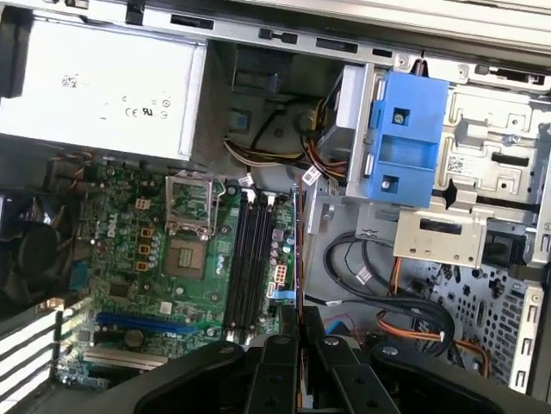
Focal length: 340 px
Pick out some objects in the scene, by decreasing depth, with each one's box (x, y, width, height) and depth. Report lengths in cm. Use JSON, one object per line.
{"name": "green motherboard", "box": [56, 165, 238, 225], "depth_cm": 37.0}
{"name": "black RAM slot", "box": [223, 195, 28, 137], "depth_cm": 36.5}
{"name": "black RAM slot", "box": [245, 206, 27, 123], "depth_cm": 36.4}
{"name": "black cable", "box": [324, 233, 131, 123], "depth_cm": 32.7}
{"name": "orange wire", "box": [390, 257, 11, 39], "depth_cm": 32.6}
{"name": "orange wire", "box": [377, 318, 114, 60], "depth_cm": 32.5}
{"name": "black cable", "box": [449, 342, 16, 27], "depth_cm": 28.4}
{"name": "black cooling fan", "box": [0, 188, 74, 130], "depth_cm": 26.4}
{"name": "blue plastic drive bracket", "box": [367, 72, 82, 136], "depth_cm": 21.5}

